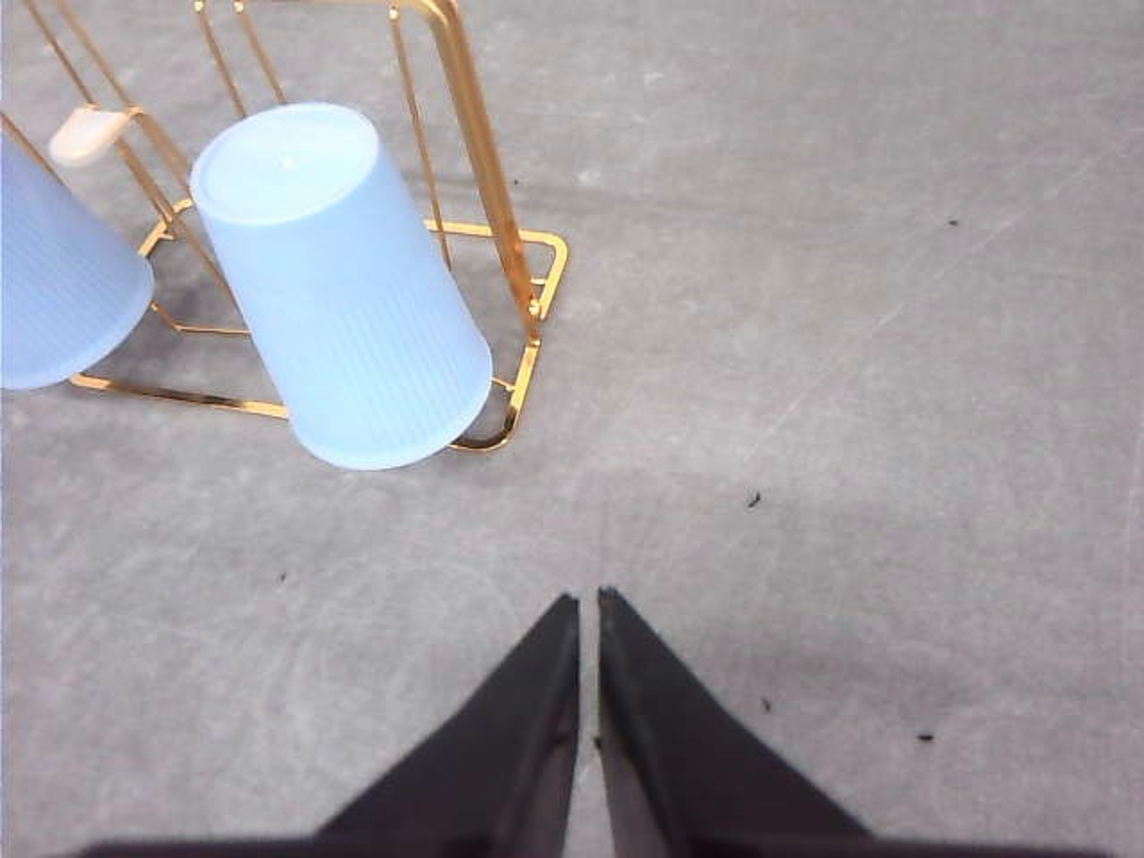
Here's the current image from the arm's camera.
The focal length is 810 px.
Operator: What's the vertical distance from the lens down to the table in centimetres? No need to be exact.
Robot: Approximately 30 centimeters
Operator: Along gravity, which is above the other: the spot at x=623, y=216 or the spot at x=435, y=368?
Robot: The spot at x=435, y=368
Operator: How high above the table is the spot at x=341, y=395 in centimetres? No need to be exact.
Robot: Approximately 8 centimeters
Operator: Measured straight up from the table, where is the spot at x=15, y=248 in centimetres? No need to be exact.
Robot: Approximately 10 centimeters
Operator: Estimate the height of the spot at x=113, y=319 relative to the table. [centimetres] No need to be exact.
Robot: Approximately 5 centimeters
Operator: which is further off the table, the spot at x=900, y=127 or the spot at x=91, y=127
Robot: The spot at x=91, y=127
